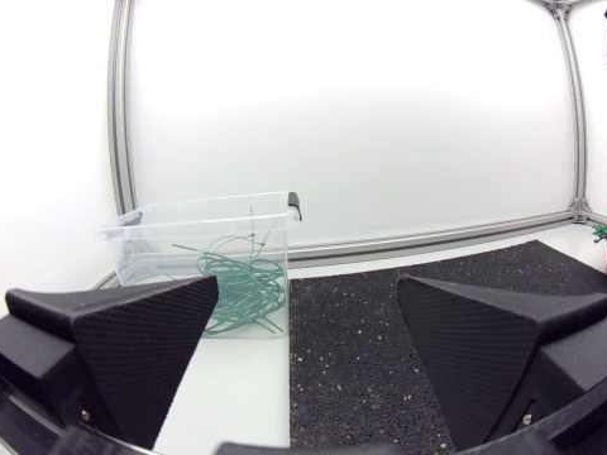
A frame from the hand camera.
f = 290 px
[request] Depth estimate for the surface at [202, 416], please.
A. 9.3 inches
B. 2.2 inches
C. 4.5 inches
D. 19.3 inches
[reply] A
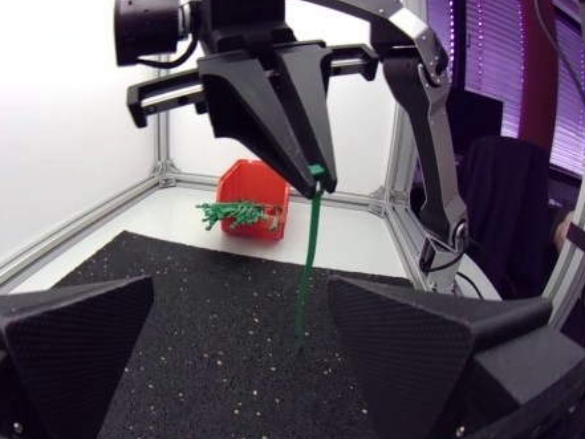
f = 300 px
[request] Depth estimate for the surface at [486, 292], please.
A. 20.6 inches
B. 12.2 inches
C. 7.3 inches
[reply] A
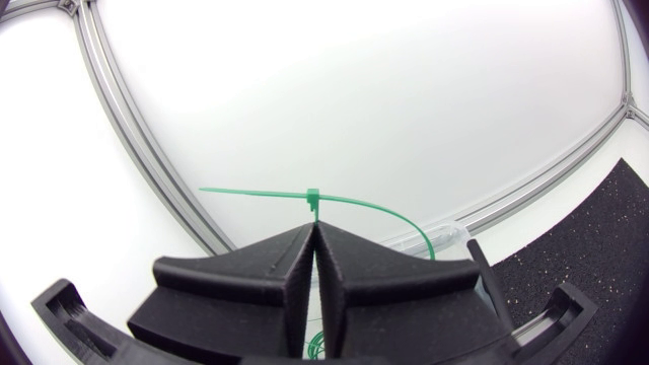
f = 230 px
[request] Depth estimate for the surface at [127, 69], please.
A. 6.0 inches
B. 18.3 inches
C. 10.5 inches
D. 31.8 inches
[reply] C
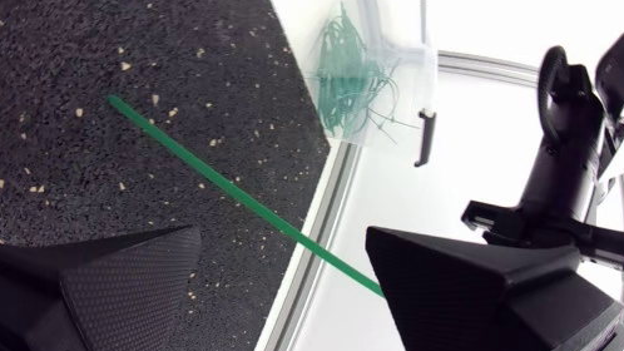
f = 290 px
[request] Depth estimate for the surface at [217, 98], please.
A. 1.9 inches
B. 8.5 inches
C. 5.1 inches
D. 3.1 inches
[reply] B
